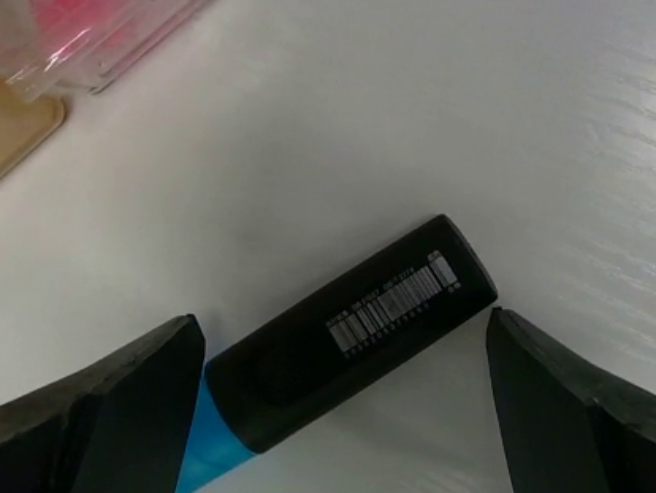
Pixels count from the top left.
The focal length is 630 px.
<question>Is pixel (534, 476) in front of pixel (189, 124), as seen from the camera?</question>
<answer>Yes.</answer>
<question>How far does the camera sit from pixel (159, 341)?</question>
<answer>12.4 cm.</answer>
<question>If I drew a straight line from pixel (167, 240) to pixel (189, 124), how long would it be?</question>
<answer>3.2 cm.</answer>
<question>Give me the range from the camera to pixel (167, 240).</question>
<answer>17.7 cm.</answer>
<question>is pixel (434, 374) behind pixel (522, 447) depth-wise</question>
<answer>Yes.</answer>
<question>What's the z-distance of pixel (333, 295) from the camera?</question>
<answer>14.9 cm.</answer>
